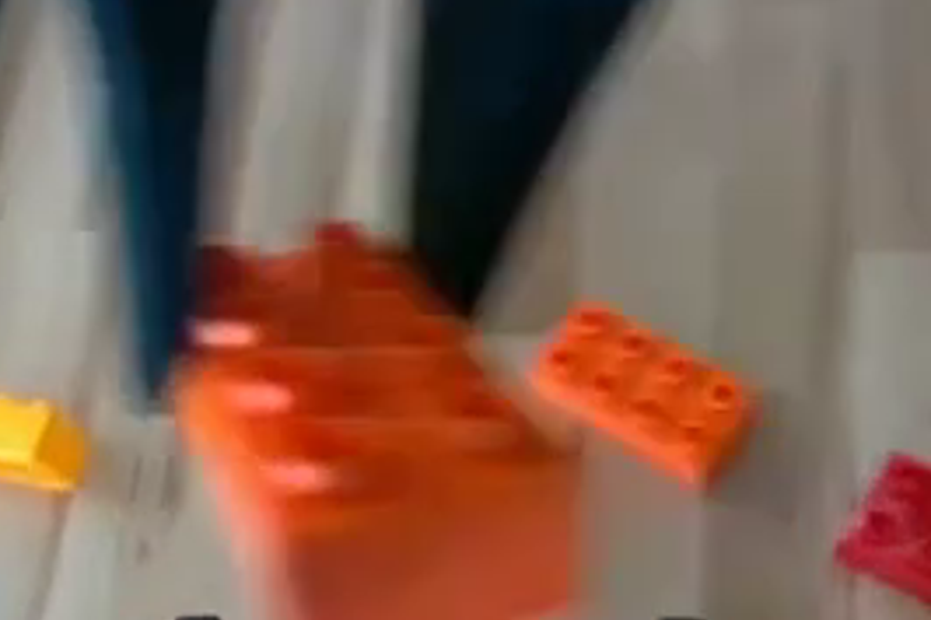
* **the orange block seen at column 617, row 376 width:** 1.3 in
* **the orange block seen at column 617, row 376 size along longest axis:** 2.6 in
